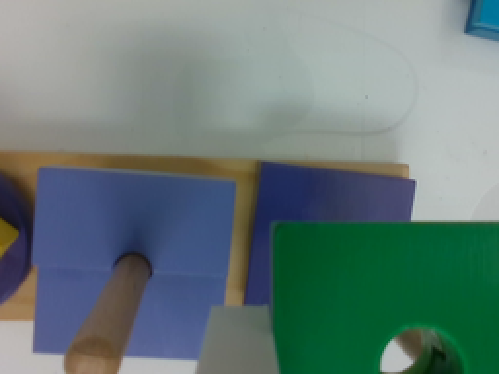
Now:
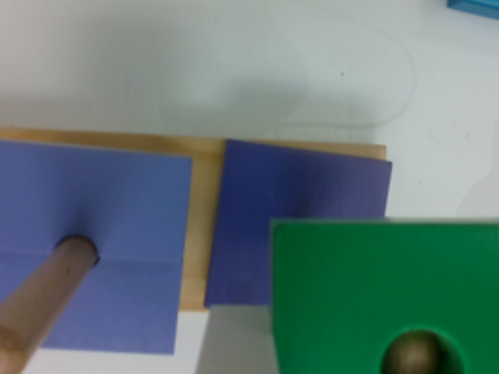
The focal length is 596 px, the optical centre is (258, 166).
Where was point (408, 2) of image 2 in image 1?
[427, 30]
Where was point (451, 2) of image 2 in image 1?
[468, 29]
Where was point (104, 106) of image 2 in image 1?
[145, 130]
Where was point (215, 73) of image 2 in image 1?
[248, 98]
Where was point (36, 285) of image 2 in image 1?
[112, 300]
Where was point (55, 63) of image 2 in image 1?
[101, 91]
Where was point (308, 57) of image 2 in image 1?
[334, 82]
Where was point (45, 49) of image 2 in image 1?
[92, 79]
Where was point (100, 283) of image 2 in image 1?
[153, 296]
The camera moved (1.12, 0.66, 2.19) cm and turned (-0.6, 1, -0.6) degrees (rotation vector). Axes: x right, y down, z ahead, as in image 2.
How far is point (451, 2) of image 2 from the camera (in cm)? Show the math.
Match in image 1: (468, 29)
Lens distortion: small
Without the rotation = (468, 29) rotated by (0.6, -1, 0.6) degrees = (458, 25)
Parallax in y = 25 - 2 = 23 px
Pixels from centre = 25 - 166 = -141 px
Depth = (focal length × move down - pixels from centre × move ahead) / parallax = (596 × 0.66 - (-141) × 2.19) / 23 = (393.36 - (-308.79)) / 23 = 702.15 / 23 = 30.5 cm
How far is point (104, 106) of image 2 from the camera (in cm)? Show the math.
Match in image 1: (145, 130)
Lens distortion: small
Without the rotation = (145, 130) rotated by (0.6, -1, 0.6) degrees = (135, 122)
Parallax in x = 135 - 104 = 31 px
Pixels from centre = 135 - 258 = -123 px
Depth = (focal length × move right - pixels from centre × move ahead) / parallax = (596 × 1.12 - (-123) × 2.19) / 31 = (667.52 - (-269.37)) / 31 = 936.89 / 31 = 30.2 cm
